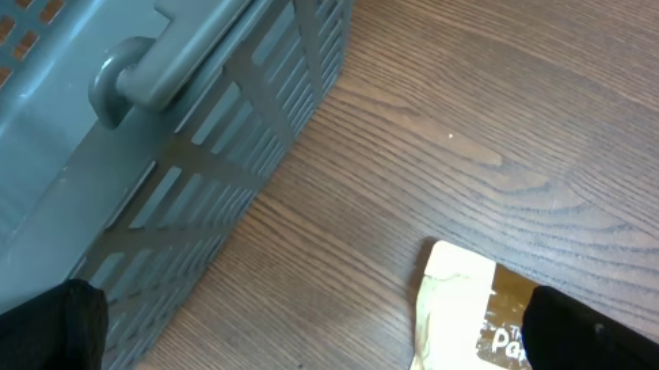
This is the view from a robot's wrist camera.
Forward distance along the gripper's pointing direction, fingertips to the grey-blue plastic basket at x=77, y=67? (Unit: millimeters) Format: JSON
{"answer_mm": 307}
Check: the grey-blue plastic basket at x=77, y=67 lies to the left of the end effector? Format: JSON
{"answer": true}
